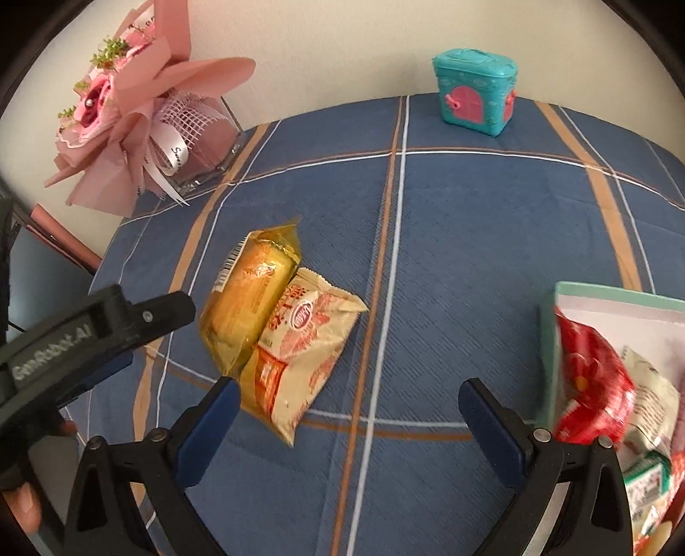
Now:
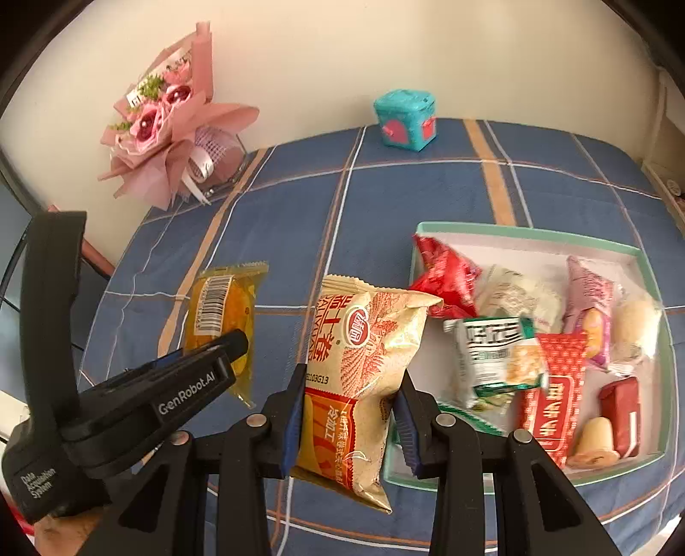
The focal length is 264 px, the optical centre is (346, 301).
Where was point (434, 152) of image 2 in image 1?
[519, 142]
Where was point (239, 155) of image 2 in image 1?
[230, 132]
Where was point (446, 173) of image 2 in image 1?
[548, 177]
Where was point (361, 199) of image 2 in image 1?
[432, 209]
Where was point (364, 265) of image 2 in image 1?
[452, 345]
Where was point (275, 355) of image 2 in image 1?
[301, 490]
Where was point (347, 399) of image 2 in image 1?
moved
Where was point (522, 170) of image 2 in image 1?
[627, 186]
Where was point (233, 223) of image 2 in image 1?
[220, 234]
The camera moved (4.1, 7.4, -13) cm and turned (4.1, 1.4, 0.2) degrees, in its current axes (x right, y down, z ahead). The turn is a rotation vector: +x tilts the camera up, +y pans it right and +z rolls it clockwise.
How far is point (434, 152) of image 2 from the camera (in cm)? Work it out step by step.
In image 1: (519, 142)
Lens distortion: too large to triangulate
Depth by eye ≈ 33.7 cm
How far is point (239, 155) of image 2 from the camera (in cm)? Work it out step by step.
In image 1: (230, 132)
Lens distortion: too large to triangulate
Depth by eye ≈ 46.4 cm
